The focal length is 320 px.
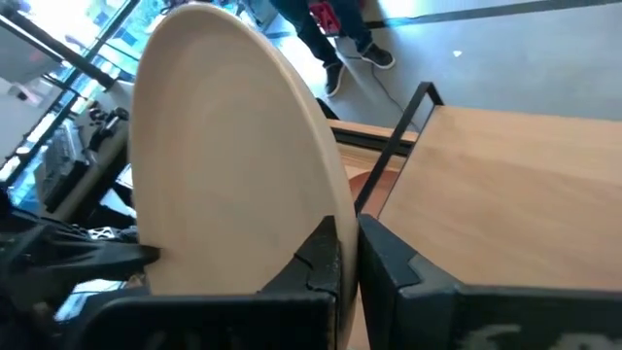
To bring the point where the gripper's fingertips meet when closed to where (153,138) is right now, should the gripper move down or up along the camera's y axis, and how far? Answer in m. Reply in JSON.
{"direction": "up", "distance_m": 0.042}

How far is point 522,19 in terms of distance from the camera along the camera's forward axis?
1.54 metres

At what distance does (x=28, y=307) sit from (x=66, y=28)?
330.7 centimetres

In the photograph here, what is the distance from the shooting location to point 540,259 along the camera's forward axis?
20.5 cm

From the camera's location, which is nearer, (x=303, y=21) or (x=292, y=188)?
(x=292, y=188)

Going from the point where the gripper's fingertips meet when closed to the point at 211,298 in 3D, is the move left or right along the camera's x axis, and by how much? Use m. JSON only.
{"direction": "left", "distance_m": 0.022}

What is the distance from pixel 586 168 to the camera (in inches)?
8.46

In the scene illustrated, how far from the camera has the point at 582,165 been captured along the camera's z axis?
0.22m

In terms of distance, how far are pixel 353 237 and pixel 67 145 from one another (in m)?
1.14

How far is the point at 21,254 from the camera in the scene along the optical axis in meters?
0.18

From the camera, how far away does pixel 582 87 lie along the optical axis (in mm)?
1222

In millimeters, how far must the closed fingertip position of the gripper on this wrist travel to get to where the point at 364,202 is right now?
158

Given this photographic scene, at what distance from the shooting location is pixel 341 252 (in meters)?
0.08

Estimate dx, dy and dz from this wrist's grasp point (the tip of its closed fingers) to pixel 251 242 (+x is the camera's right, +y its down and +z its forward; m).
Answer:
(-0.045, 0.016, 0.053)

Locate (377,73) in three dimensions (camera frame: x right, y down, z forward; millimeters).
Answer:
(366, -627, 1930)

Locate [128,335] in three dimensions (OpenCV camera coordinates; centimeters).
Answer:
(-2.1, 1.8, 3.5)

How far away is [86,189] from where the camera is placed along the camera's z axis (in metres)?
0.80

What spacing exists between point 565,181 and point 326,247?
0.725ft

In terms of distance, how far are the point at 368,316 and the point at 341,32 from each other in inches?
94.77

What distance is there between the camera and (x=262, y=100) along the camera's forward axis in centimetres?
13.2

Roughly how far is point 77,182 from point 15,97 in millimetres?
2187

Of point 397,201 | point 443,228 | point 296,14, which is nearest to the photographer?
point 443,228

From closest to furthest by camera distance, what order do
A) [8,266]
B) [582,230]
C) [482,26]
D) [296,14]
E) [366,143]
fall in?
[8,266] < [582,230] < [366,143] < [482,26] < [296,14]

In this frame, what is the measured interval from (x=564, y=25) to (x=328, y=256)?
1855 mm

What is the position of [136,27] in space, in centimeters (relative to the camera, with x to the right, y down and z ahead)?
(-164.5, -134.3, 283.3)

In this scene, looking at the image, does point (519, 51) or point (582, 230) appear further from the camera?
point (519, 51)

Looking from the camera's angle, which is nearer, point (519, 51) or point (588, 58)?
point (588, 58)
